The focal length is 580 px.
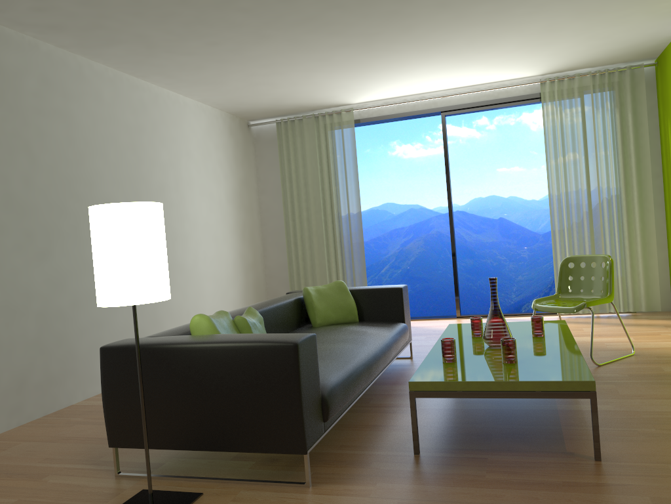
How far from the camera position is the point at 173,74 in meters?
5.22

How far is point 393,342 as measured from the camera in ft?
13.1

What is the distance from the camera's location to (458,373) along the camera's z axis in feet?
9.22

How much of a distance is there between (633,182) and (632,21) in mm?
1872

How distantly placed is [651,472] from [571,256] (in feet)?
8.48

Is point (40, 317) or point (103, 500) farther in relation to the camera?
point (40, 317)

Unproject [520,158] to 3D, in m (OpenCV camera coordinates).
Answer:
(3.95, -1.99, 12.41)

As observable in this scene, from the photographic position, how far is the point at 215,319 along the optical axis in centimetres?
300

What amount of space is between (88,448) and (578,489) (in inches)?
98.4

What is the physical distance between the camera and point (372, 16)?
4237mm

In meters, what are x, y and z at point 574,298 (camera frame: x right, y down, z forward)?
(1.90, 0.37, 4.62)

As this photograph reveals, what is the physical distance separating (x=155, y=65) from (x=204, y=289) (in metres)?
2.30

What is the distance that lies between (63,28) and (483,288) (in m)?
10.4

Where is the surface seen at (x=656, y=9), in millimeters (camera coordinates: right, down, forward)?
(2526, -1903, 4567)

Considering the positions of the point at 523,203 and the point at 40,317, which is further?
the point at 523,203

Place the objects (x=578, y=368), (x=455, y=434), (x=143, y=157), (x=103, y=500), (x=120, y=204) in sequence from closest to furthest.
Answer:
(x=120, y=204) < (x=103, y=500) < (x=578, y=368) < (x=455, y=434) < (x=143, y=157)

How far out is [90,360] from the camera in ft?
14.5

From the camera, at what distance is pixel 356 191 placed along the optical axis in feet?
22.9

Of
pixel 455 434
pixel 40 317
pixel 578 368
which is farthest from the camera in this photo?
pixel 40 317

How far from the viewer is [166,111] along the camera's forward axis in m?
5.65

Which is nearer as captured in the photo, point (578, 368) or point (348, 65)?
point (578, 368)

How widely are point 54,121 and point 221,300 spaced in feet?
9.01

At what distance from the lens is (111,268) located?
7.32 feet
